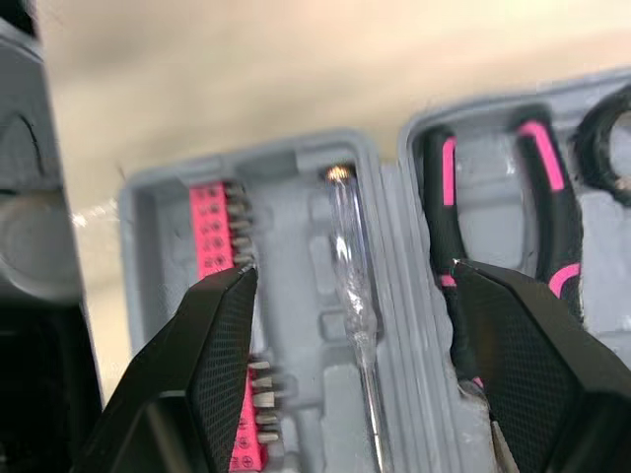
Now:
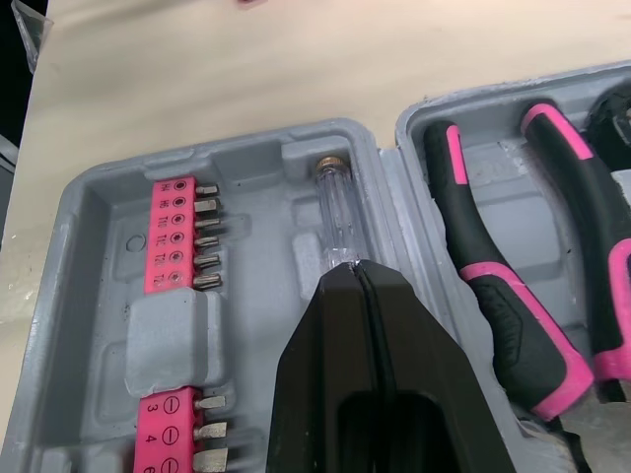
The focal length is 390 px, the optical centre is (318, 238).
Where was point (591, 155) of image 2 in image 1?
[562, 185]
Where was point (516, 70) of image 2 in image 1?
[530, 44]
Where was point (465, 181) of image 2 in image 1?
[452, 202]
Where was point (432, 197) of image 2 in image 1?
[422, 211]
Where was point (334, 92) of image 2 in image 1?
[344, 67]
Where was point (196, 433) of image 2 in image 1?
[253, 383]
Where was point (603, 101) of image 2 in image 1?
[596, 114]
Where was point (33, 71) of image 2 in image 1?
[35, 19]
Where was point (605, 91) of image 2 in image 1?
[602, 99]
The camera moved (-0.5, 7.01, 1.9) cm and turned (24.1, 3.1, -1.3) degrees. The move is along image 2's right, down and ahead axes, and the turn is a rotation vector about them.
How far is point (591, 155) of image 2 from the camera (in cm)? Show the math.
Same point in image 1: (562, 185)
Lens distortion: small
Without the rotation = (562, 185) rotated by (-24.1, -3.1, 1.3) degrees = (541, 357)
Disparity in y = 357 − 155 = 202 px
Pixels from centre = 357 − 238 = 119 px
Depth = (focal length × move down − pixels from centre × move ahead) / disparity = (390 × 7.01 − 119 × 1.9) / 202 = (2733.9 − 226.1) / 202 = 2507.8 / 202 = 12.4 cm
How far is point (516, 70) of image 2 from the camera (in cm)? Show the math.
Same point in image 1: (530, 44)
Lens distortion: small
Without the rotation = (530, 44) rotated by (-24.1, -3.1, 1.3) degrees = (486, 228)
Disparity in y = 228 − 70 = 158 px
Pixels from centre = 228 − 238 = -10 px
Depth = (focal length × move down − pixels from centre × move ahead) / disparity = (390 × 7.01 − (-10) × 1.9) / 158 = (2733.9 − (-19)) / 158 = 2752.9 / 158 = 17.4 cm
